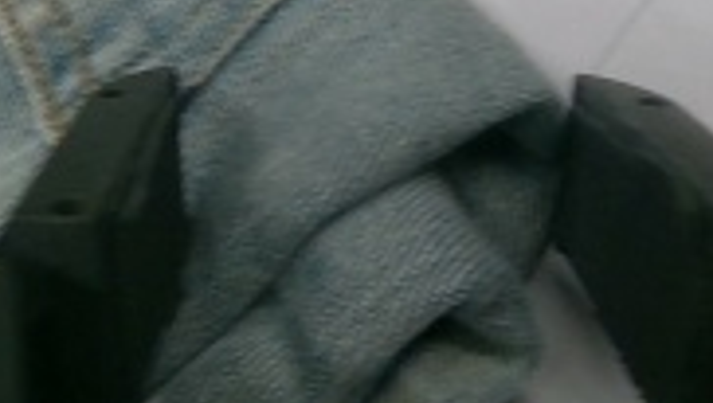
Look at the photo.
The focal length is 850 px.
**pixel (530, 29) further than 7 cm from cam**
Yep

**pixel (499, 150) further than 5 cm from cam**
Yep

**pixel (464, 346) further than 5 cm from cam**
Yep

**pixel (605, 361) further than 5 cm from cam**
Yep

